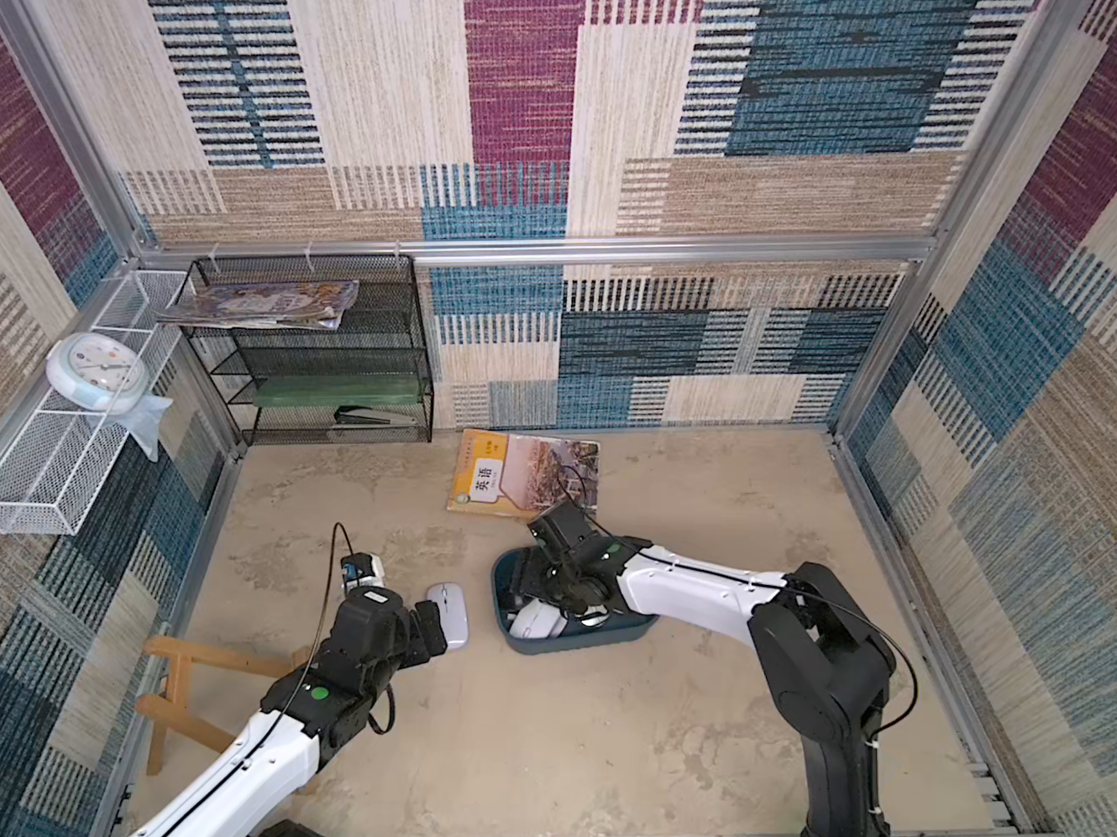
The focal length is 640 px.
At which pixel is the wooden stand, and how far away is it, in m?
(171, 708), 0.685 m
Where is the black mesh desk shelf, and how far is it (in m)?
(292, 347), 1.107 m
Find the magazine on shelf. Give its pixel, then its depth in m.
(319, 304), 0.887 m
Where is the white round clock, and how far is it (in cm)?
(90, 371), 76.1 cm
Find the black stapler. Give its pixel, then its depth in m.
(346, 415), 1.114 m
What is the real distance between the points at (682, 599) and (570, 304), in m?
0.61
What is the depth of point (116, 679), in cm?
89.5
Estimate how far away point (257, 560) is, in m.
1.05
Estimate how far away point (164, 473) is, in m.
1.03
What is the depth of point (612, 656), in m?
0.94
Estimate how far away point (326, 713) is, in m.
0.58
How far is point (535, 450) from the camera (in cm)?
118.8
